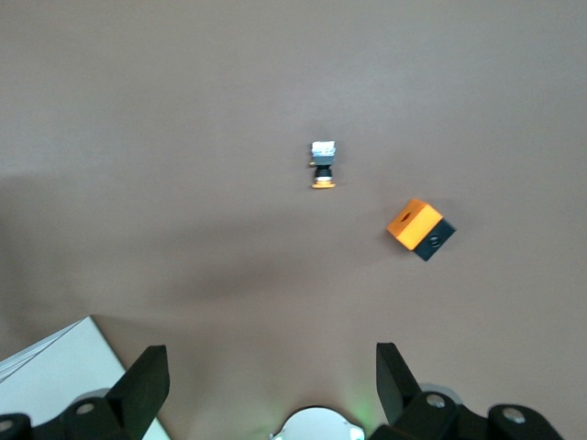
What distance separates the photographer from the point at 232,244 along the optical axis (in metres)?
0.644

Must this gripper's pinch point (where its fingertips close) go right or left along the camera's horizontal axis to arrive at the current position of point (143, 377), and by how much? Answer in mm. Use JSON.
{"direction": "left", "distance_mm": 44}

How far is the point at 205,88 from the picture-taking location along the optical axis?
0.590m

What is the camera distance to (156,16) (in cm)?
56.9

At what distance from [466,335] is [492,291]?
0.098m

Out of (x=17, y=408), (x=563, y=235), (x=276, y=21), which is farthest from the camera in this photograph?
(x=563, y=235)

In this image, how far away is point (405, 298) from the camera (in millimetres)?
656

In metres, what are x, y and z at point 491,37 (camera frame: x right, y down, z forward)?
(0.311, -0.294, 0.560)

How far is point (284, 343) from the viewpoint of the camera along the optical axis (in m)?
0.681

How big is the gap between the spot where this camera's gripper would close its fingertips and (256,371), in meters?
0.585

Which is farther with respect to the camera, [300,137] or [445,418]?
[300,137]

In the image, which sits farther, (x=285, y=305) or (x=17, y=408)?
(x=285, y=305)

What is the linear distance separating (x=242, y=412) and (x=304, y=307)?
265 millimetres

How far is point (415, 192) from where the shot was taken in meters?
0.615

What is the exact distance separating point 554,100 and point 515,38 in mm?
121

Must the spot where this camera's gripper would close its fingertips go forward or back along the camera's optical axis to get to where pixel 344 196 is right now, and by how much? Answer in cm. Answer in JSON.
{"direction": "forward", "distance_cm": 45.6}

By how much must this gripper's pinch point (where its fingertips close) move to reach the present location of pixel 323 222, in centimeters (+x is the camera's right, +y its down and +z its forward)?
(6.0, -5.8, 46.7)

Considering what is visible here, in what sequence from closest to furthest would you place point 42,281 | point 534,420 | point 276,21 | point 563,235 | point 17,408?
1. point 534,420
2. point 17,408
3. point 276,21
4. point 563,235
5. point 42,281

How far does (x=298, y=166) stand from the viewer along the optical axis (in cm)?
61.2

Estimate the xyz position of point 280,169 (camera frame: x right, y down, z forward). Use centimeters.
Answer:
(-2.7, -9.0, 61.4)

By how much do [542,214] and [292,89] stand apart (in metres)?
0.486

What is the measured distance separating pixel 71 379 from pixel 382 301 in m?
0.541

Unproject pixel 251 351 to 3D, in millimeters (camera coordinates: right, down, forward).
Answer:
(-85, 252, 687)

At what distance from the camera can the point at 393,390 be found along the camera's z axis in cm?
12.5

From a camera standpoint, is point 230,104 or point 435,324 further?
point 435,324

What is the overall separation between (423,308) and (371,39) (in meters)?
0.478

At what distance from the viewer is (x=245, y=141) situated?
606 mm
